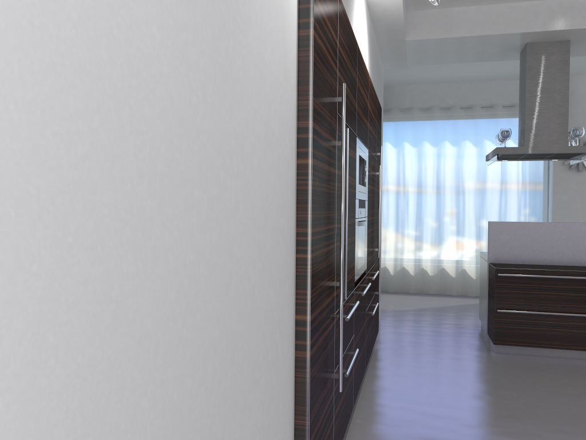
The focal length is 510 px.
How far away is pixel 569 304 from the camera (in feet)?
15.9

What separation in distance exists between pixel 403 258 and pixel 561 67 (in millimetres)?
4091

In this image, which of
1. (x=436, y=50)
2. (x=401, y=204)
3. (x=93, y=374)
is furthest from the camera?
(x=401, y=204)

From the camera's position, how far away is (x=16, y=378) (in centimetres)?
61

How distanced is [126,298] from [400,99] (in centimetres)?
833

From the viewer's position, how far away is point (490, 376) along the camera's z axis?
436 centimetres

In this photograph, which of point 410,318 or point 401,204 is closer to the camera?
point 410,318

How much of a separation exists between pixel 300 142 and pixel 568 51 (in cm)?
461

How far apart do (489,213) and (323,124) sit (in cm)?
680

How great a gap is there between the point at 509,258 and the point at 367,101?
103 inches

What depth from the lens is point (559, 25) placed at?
16.4ft

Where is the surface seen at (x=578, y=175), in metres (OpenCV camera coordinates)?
(4.41, -0.69, 7.83)

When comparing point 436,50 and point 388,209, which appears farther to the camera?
point 388,209

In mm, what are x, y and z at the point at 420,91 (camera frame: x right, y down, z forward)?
(2144, -2144, 8507)

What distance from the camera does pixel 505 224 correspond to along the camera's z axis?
17.8 feet

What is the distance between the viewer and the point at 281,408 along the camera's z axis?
181cm

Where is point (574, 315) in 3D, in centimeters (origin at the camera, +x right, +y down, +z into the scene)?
(266, 90, 480)

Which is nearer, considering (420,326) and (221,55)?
(221,55)

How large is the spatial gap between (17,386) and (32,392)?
0.03 metres

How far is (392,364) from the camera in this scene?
4.65 m

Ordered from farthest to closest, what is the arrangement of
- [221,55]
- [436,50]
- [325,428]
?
1. [436,50]
2. [325,428]
3. [221,55]

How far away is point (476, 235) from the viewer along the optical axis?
27.0ft

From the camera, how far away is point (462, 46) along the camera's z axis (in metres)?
5.52
